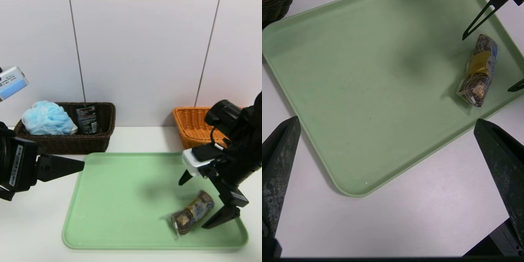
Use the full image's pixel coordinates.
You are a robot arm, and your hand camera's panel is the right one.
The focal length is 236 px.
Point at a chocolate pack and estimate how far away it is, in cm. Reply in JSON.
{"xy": [478, 70], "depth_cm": 34.6}
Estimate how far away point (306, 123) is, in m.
0.314
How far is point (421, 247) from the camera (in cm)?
31.0
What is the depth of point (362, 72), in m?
0.346
